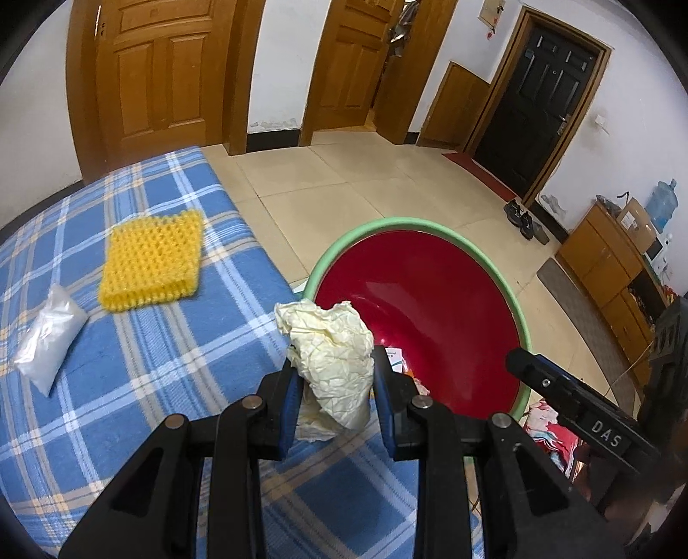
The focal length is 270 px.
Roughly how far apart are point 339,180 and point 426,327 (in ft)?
3.76

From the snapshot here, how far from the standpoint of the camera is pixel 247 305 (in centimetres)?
16.1

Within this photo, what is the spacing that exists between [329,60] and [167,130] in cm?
101.1

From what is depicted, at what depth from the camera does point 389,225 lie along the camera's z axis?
0.26 metres

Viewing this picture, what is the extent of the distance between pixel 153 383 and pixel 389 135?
7.684ft

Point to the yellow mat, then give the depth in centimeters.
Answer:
[153,260], 14.6 centimeters

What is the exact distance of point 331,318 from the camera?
0.335ft

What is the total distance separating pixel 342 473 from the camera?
0.373 feet

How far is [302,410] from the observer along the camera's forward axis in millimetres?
103

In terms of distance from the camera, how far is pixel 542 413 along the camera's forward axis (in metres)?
0.26

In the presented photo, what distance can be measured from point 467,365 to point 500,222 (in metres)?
1.67

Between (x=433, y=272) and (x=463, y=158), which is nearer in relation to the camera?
(x=433, y=272)

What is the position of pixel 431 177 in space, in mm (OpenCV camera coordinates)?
(645, -765, 1694)

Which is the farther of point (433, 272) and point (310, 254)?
point (310, 254)

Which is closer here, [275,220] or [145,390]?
[145,390]

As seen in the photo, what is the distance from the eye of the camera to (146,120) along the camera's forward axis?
961mm

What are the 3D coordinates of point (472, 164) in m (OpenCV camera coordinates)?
(1.320, -1.209, 2.222)

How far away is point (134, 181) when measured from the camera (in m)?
0.21
